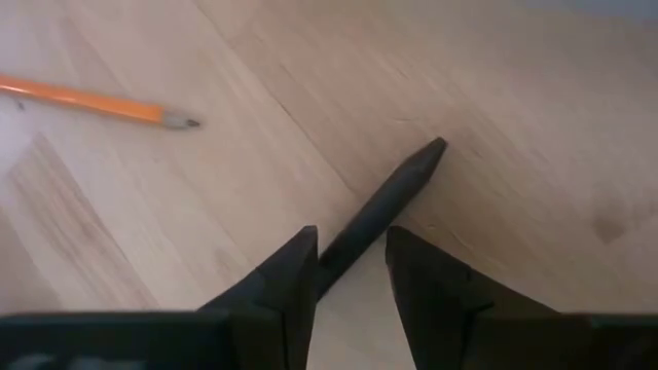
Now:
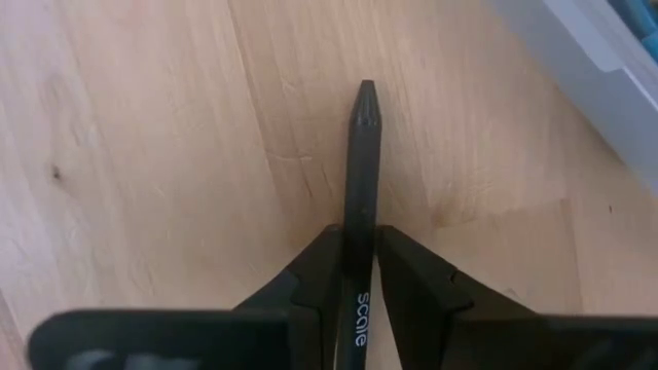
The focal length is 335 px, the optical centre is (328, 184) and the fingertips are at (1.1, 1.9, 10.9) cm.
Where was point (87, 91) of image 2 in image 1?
[244, 256]
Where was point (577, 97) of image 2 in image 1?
out of view
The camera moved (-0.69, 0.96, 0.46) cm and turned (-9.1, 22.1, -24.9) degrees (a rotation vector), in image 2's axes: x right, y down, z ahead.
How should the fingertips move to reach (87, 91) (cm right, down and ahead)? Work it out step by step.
Match in image 1: (244, 256)
Lens distortion: small
Corrected for the turn = (244, 256) rotated by (9.1, -22.1, 24.9) degrees = (73, 130)
Parallax in y = 130 - 91 = 39 px
Pixels from centre = 130 - 184 = -54 px
Depth = (focal length * move down - pixels from centre * move ahead) / parallax = (335 * 0.96 - (-54) * 0.46) / 39 = (321.6 - (-24.84)) / 39 = 346.44 / 39 = 8.9 cm
Right of the camera = (x - centre x) * depth / focal length = (87 - 328) * 8.9 / 335 = -6.4 cm
Down from the camera = (y - centre y) * depth / focal length = (91 - 184) * 8.9 / 335 = -2.5 cm
Offset = (right, down, depth) - fingertips = (-6.4, -2.5, 8.9) - (1.1, 1.9, 10.9) = (-7.5, -4.4, -2.0) cm
Between the fingers? no
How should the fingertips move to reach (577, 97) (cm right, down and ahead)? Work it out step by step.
Match in image 1: out of view, so can't triangulate
Depth ~ 9.3 cm
Right of the camera = (x - centre x) * depth / focal length = (577 - 328) * 9.3 / 335 = 6.9 cm
Down from the camera = (y - centre y) * depth / focal length = (97 - 184) * 9.3 / 335 = -2.4 cm
Offset = (right, down, depth) - fingertips = (6.9, -2.4, 9.3) - (1.1, 1.9, 10.9) = (5.8, -4.3, -1.6) cm
Between the fingers? no
